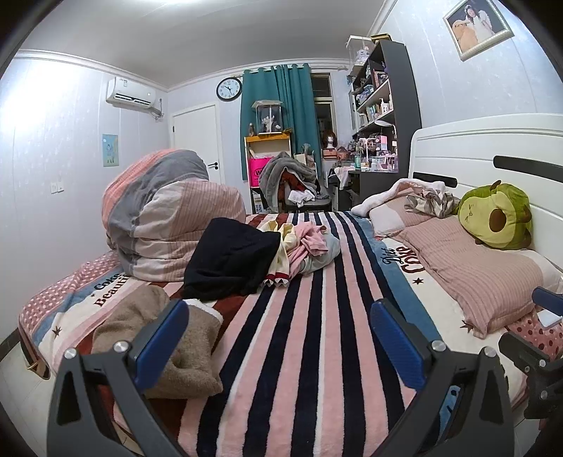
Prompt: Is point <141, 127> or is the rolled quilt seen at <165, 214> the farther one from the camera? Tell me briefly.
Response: I'd go with point <141, 127>.

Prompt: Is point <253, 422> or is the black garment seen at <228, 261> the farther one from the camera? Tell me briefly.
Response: I'd go with the black garment seen at <228, 261>.

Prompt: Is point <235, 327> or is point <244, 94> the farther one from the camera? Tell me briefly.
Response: I'd go with point <244, 94>.

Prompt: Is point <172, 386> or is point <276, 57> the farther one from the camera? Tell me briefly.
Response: I'd go with point <276, 57>.

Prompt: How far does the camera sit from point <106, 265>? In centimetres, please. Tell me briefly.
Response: Roughly 77 centimetres from the viewpoint.

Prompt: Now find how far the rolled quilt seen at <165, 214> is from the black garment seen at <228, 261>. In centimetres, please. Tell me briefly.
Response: 30 centimetres

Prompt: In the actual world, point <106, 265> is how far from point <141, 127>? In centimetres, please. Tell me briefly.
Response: Approximately 260 centimetres.

